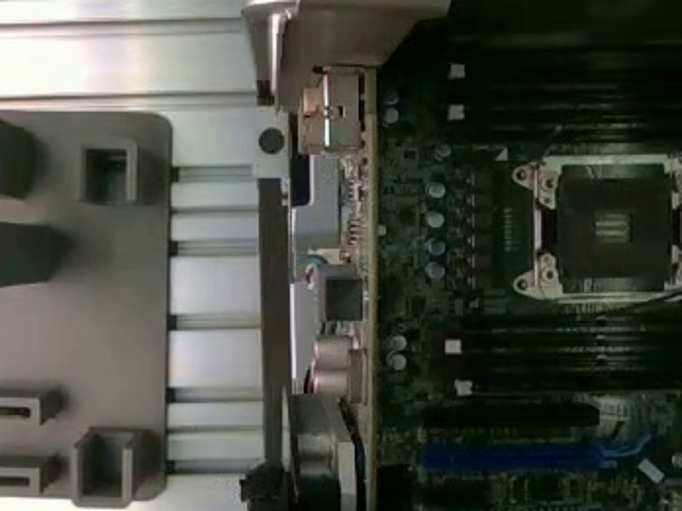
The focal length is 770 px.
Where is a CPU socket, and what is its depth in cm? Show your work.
Pixel: (612, 224)
Opposite edges: (604, 156), (606, 297)
Size in the image = √((606 − 604)² + (297 − 156)²) = 141 px
True size ≈ 7.2 cm
Distance = focal length × true size / size in the image = 770 × 7.2 / 141 = 39.3 cm
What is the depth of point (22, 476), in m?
0.40
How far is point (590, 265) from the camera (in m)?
0.39
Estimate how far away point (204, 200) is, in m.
0.42
